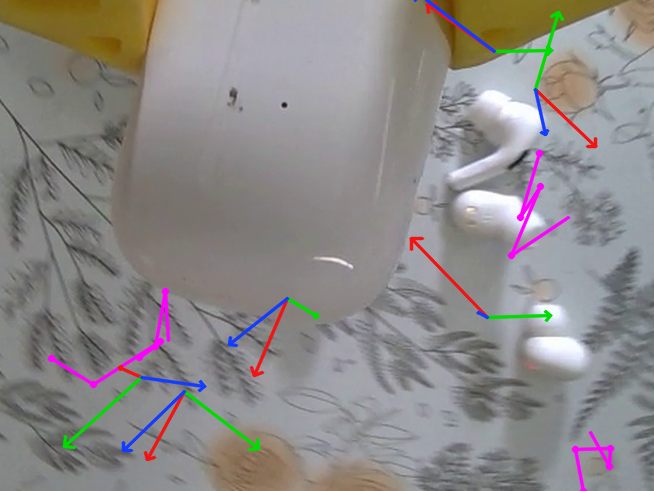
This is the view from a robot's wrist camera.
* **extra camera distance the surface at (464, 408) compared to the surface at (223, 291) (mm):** 117
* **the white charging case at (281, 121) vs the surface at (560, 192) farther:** surface at (560, 192)
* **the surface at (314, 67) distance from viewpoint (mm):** 76
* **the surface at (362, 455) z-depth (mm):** 198
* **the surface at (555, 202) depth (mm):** 185
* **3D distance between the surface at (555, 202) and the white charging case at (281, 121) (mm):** 136
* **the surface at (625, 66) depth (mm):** 178
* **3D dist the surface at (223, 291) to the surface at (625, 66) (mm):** 158
